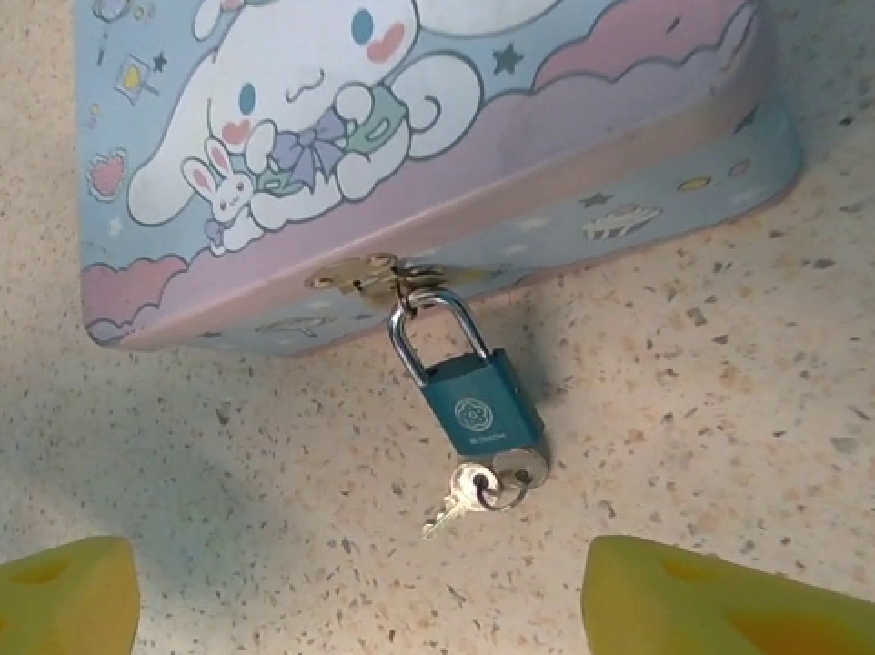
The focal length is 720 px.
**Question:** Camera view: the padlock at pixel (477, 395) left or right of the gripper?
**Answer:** right

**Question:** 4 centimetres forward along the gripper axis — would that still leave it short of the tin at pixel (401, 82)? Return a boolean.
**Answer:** true

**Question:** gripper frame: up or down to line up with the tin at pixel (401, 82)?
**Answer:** up

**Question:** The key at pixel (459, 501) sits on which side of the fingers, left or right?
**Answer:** right

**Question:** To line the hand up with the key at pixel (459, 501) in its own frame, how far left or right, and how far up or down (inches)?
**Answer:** right: 1.2 inches; down: 2.5 inches

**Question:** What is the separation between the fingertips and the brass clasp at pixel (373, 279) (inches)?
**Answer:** about 3.1 inches

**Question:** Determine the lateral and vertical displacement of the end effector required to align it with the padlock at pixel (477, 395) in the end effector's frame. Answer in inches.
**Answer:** right: 1.2 inches; down: 1.0 inches

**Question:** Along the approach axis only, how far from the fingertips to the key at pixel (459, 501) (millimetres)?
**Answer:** about 87 millimetres

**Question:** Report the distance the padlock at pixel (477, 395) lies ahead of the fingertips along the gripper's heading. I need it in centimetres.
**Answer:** about 7.9 centimetres

